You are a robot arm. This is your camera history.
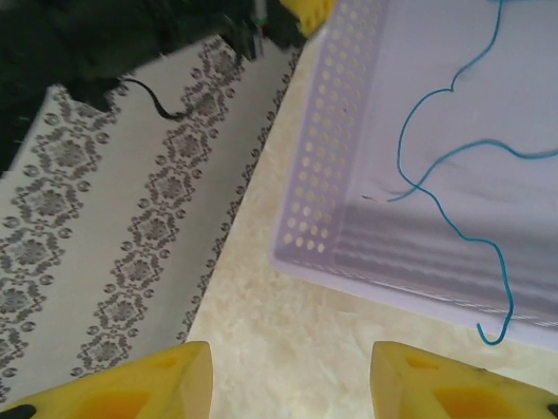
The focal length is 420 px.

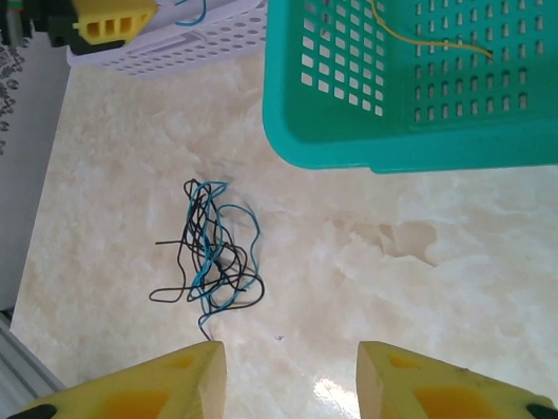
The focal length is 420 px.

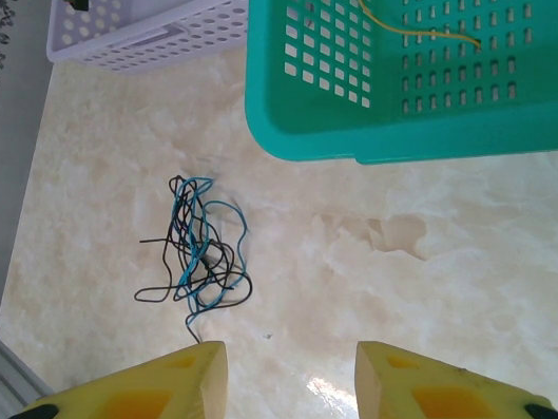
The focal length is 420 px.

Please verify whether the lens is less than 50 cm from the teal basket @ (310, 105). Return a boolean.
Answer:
True
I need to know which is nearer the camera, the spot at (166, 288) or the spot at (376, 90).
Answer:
The spot at (376, 90)
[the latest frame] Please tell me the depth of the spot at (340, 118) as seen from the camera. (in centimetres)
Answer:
24.4 cm
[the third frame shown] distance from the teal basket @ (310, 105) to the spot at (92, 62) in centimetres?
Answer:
28.2 cm
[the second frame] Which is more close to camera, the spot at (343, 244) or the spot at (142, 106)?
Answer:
The spot at (343, 244)
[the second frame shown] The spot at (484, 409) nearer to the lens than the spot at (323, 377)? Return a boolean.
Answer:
True
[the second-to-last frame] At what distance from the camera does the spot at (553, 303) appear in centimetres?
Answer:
22.3 cm
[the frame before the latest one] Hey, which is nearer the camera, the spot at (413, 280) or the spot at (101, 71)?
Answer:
The spot at (413, 280)
